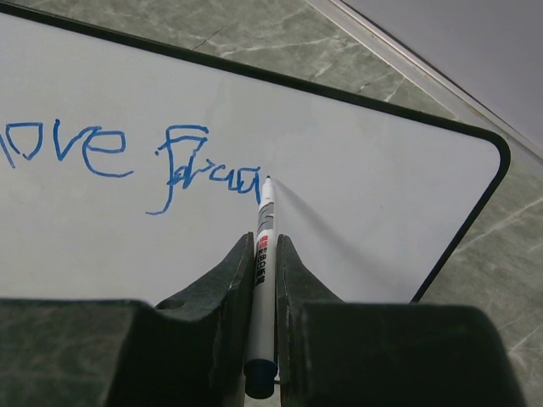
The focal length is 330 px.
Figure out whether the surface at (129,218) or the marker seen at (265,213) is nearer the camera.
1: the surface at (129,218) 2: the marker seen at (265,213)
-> 2
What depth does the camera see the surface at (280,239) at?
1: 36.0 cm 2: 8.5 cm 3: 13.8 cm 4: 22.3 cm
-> 3
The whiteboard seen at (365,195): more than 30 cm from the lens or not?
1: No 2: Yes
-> 1
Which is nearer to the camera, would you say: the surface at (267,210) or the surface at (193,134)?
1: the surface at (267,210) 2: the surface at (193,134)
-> 1
